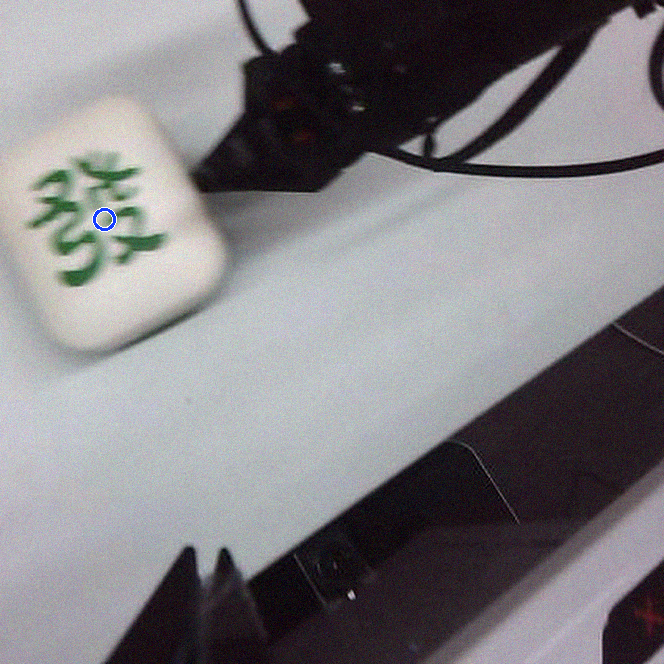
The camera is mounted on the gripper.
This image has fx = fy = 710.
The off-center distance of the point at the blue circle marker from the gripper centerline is 0.066 m to the left.
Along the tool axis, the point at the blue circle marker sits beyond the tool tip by 0.219 m.
